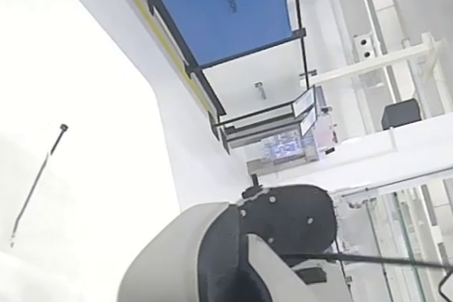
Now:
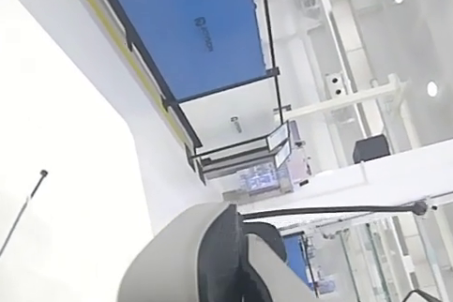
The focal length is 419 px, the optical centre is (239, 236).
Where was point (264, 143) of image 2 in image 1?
[289, 109]
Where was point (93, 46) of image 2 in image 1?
[114, 9]
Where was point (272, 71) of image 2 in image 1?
[298, 33]
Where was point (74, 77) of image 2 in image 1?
[93, 32]
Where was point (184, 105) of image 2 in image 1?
[207, 71]
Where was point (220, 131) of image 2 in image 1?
[244, 98]
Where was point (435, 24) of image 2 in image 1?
out of view
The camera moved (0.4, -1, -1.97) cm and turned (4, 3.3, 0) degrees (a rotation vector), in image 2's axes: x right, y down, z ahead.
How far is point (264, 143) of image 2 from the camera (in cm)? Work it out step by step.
Match in image 1: (289, 109)
Lens distortion: small
Corrected for the turn = (289, 109) rotated by (-4, -3.3, 0) degrees = (264, 141)
Parallax in y = 141 - 143 = -2 px, too small to triangulate
Depth by eye ≈ 400.3 cm
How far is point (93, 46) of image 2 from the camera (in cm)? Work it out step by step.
Match in image 1: (114, 9)
Lens distortion: small
Corrected for the turn = (114, 9) rotated by (-4, -3.3, 0) degrees = (92, 42)
Parallax in y = 42 - 46 = -4 px, too small to triangulate
Depth by eye ≈ 216.5 cm
